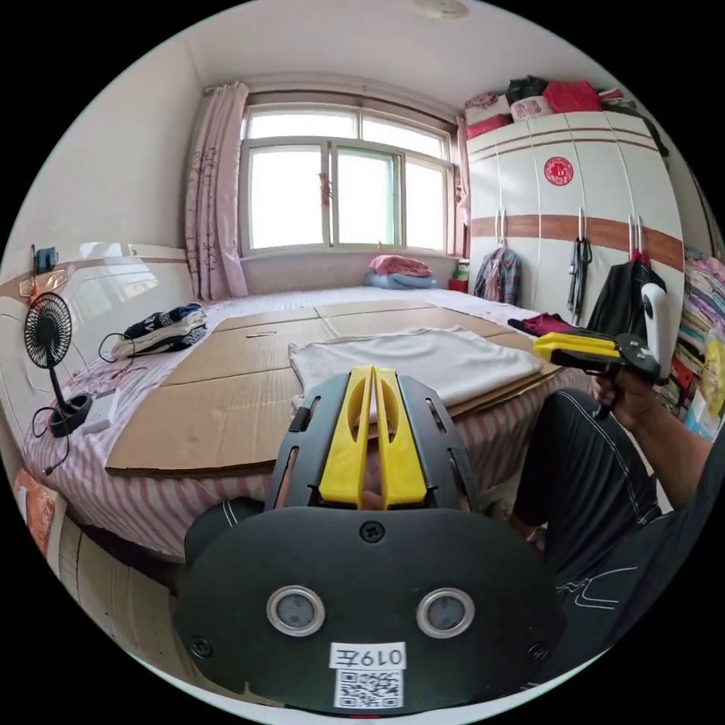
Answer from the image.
depth gap the point at (489,294) vs the point at (405,339) (cm):
189.1
the point at (271,378) depth value (cm):
60.4
Euclidean the point at (405,339)–the point at (271,378) (cm):
53.1
